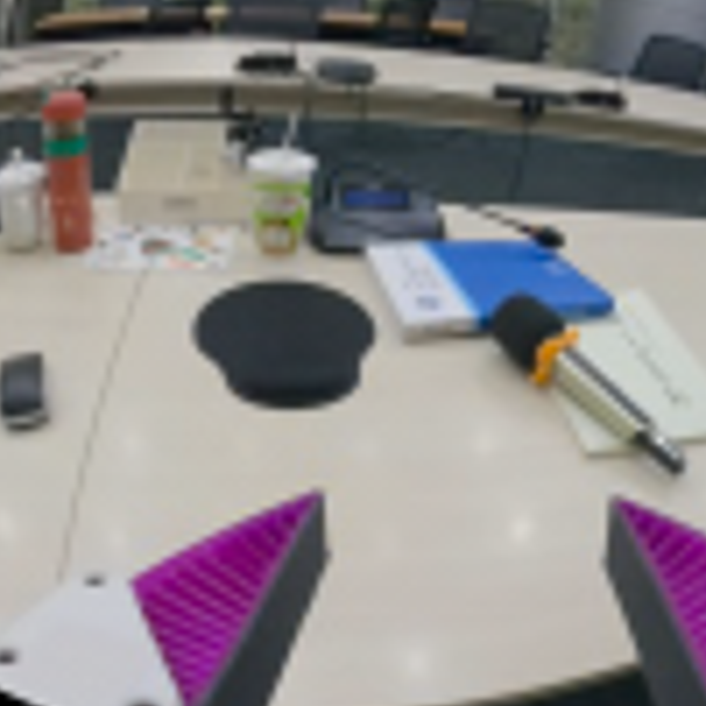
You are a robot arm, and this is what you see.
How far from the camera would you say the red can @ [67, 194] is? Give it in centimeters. Close to 77.5cm.
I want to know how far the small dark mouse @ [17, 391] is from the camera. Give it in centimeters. Roughly 54.4cm from the viewpoint.
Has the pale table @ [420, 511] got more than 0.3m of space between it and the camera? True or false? true
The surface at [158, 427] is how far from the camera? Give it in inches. That's 22.5in.
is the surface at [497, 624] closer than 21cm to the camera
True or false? false
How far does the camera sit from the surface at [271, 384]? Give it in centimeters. About 61.7cm from the camera.
